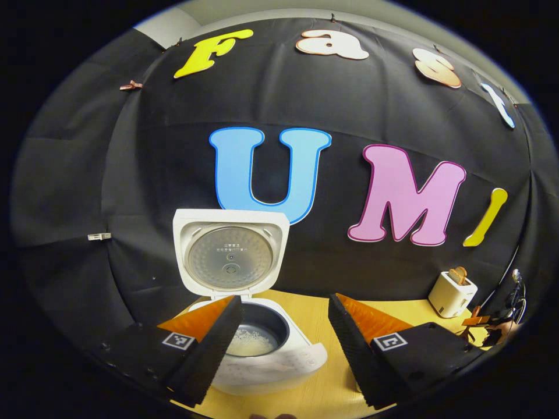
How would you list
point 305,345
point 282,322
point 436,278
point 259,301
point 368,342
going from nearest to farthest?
1. point 368,342
2. point 305,345
3. point 282,322
4. point 259,301
5. point 436,278

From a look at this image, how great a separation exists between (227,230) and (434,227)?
0.59 m

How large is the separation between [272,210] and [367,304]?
59.2cm

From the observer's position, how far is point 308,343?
0.892 feet

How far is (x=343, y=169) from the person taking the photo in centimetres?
45.3

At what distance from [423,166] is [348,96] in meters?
0.30

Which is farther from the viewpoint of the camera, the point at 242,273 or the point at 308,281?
the point at 308,281

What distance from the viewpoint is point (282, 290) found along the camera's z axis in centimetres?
68.5

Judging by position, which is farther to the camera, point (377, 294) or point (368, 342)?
point (377, 294)

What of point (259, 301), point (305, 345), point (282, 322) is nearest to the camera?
point (305, 345)

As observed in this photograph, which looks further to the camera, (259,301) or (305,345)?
(259,301)

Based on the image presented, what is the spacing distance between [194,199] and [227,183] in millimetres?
144

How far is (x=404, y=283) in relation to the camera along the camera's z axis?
0.55 meters

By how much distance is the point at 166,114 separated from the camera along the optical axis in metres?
0.49

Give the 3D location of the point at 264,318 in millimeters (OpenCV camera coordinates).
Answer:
(-43, 324, 409)

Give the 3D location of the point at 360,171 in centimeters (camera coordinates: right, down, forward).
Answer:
(21.1, -11.4, 44.4)

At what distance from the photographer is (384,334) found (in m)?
0.07

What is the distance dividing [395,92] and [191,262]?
2.386ft

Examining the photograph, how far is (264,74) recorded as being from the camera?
0.41m

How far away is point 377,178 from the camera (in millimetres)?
435

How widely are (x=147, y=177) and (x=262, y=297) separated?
2.308 ft

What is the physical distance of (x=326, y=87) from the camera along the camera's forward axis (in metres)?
0.40

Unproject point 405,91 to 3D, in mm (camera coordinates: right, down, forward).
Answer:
(360, -393, 339)
